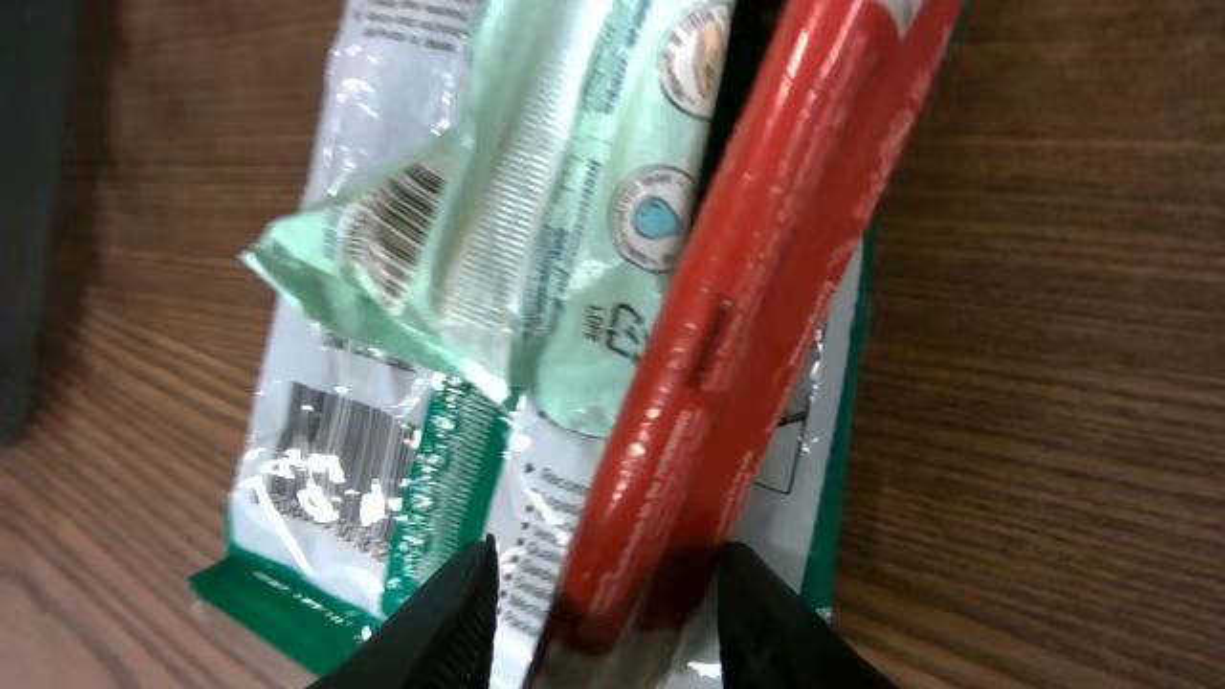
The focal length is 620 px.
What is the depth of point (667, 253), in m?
0.075
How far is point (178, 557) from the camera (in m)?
0.190
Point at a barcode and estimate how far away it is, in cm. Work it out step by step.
Location: (347, 446)
Opposite edges: (323, 528), (359, 405)
Size in the image = sqrt((359 - 323)^2 + (528 - 405)^2) = 128 px
Physical size: about 3.0 cm
Depth = focal length * physical size / size in the image = 620 * 3.0 / 128 = 14.5 cm
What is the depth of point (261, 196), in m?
0.177
